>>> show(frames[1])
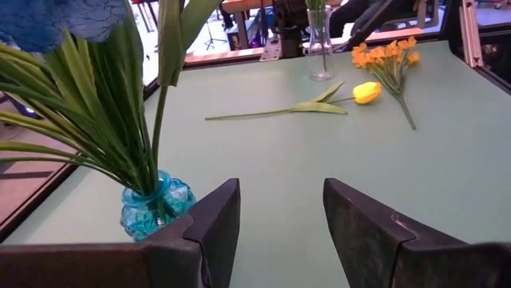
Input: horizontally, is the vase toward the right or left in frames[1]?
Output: Left.
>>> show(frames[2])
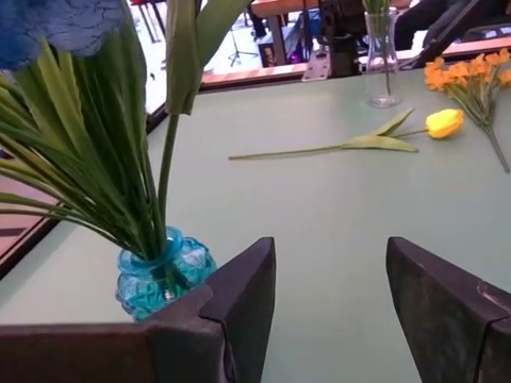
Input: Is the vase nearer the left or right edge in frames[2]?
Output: Left.
